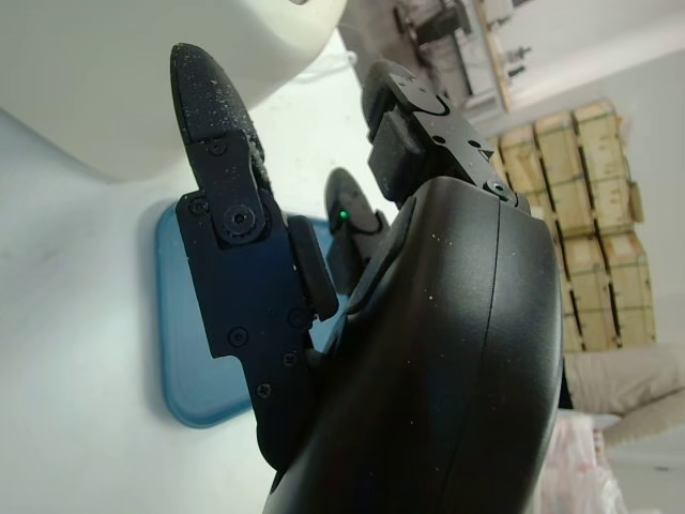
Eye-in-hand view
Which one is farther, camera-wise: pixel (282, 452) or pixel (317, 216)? Pixel (317, 216).
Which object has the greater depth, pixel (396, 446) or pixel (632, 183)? Pixel (632, 183).
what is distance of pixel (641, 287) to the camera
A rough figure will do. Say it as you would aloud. Three thousand seventy-two millimetres.
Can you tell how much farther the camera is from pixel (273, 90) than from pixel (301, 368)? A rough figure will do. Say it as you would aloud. Sixty-six millimetres.
